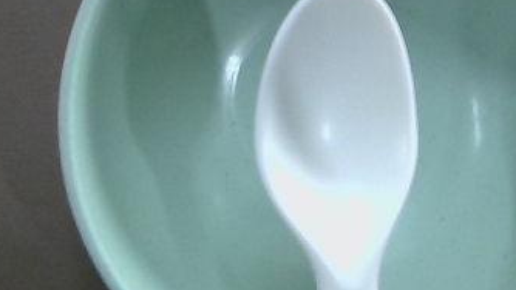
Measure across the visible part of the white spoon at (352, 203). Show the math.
Physical size ≈ 3.1 cm
Edge pixels: (274, 203), (403, 203)
Apparent size = 403 - 274 = 129 px
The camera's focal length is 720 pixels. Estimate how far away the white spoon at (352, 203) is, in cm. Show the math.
Distance from the camera = focal length · physical size / apparent size = 720 · 3.1 / 129 = 17.3 cm
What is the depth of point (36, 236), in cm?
20.6
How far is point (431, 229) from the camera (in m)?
0.209
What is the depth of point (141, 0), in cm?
17.9
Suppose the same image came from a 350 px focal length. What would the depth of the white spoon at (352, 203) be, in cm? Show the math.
Distance from the camera = focal length · physical size / apparent size = 350 · 3.1 / 129 = 8.4 cm
